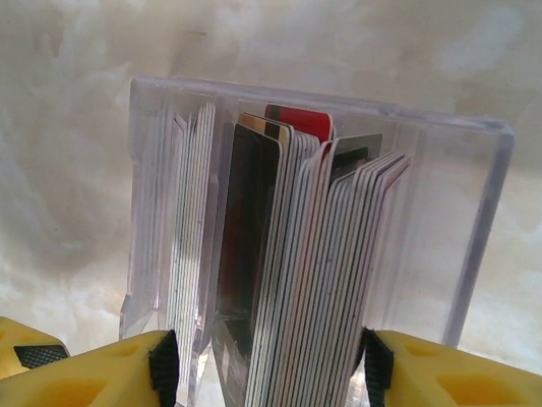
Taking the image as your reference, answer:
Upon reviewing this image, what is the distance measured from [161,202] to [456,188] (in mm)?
120

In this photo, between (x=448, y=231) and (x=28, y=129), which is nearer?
(x=448, y=231)

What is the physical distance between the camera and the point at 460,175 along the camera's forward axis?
135 millimetres

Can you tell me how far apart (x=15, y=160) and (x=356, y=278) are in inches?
7.70

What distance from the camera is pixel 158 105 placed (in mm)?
170

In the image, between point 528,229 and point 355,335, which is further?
point 528,229

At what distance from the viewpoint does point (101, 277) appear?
0.654 ft

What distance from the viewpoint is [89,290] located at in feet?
0.667

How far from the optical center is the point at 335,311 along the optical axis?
0.280 ft

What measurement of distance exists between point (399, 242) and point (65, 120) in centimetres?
16.0

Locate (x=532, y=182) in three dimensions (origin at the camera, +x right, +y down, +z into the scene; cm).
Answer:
(8.5, -0.7, 12.9)

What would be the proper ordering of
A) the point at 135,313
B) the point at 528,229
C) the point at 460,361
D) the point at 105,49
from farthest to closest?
the point at 135,313 → the point at 105,49 → the point at 528,229 → the point at 460,361

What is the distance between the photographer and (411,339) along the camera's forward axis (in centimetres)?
8.3

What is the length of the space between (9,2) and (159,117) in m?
0.097

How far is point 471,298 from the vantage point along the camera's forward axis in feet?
0.465

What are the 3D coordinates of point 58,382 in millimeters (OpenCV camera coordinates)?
(-37, 31, 69)

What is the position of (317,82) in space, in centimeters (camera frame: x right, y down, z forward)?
(1.7, -4.4, 14.5)

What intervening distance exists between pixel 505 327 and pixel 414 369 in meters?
0.091

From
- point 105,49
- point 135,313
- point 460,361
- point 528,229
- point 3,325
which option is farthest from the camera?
point 135,313

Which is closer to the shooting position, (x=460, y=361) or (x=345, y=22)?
(x=460, y=361)

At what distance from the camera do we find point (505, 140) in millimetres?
129

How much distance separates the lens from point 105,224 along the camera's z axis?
0.629 feet
